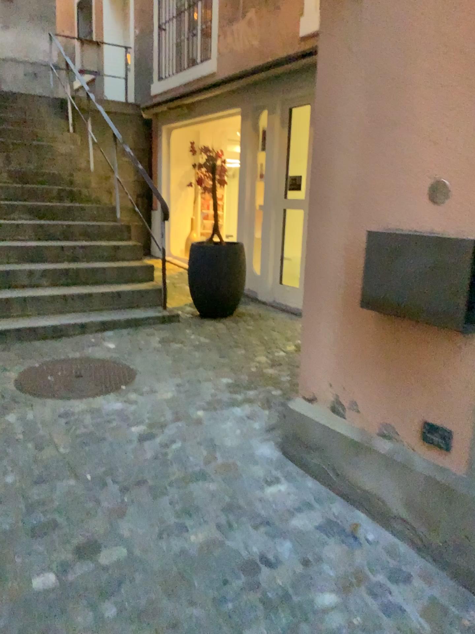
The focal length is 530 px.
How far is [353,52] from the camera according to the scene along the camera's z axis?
196 cm

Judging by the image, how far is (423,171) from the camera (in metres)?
1.76

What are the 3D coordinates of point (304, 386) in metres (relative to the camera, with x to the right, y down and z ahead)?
(0.30, 0.33, 2.31)

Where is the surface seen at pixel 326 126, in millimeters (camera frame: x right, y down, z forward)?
(358, -730, 2096)

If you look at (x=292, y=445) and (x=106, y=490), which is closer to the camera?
(x=106, y=490)

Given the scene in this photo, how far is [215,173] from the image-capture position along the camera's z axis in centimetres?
469

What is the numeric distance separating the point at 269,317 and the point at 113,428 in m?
2.50

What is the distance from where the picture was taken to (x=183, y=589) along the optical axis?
167cm

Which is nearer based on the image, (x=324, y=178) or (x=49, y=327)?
(x=324, y=178)

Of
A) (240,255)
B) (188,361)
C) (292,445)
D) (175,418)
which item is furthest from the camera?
(240,255)

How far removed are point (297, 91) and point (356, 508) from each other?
3.80 metres

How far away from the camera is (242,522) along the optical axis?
6.55ft

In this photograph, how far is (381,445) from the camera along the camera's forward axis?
1.98m

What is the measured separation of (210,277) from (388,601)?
3269 mm

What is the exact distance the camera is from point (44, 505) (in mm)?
2037

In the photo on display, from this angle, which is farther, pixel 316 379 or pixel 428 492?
pixel 316 379

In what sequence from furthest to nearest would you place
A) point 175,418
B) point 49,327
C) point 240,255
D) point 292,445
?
1. point 240,255
2. point 49,327
3. point 175,418
4. point 292,445

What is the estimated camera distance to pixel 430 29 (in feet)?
5.55

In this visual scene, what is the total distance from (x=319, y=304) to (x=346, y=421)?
49cm

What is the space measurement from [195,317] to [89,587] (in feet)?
10.6

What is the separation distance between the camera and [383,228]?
1.91m

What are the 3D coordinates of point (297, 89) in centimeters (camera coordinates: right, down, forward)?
(54, -197, 470)

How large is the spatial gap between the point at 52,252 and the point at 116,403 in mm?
2450
